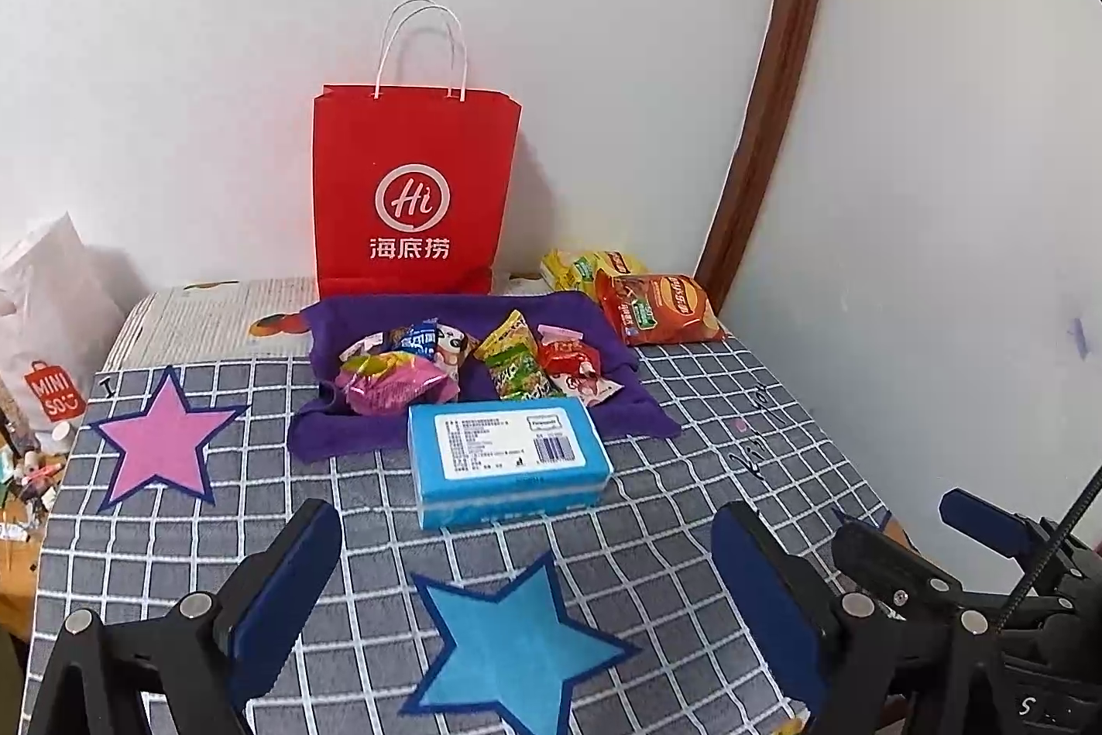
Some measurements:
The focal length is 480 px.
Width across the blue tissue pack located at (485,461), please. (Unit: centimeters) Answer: ~9.7 centimeters
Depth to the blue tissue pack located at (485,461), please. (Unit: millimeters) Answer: ~358 millimeters
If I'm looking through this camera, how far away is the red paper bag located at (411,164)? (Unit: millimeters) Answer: ~471 millimeters
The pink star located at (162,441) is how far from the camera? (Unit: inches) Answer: ~14.1 inches
